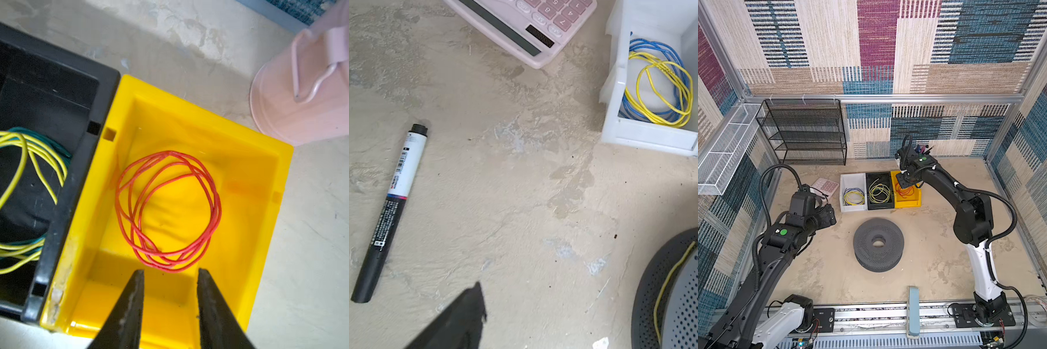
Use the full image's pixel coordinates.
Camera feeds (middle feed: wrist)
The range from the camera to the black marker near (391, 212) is 29.5 cm.
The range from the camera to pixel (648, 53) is 32.3 cm.
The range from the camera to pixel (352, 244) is 30.5 cm.
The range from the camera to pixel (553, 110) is 32.4 cm.
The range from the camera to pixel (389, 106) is 32.6 cm.
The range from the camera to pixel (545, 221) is 30.5 cm.
